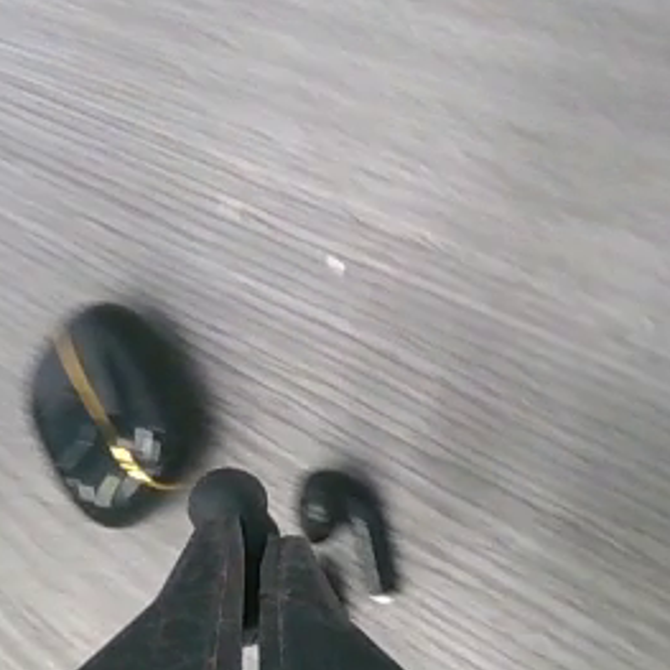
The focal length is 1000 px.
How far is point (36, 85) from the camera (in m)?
0.28
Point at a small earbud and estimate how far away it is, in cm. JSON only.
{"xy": [337, 498], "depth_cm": 21.2}
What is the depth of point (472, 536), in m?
0.20
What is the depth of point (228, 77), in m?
0.23
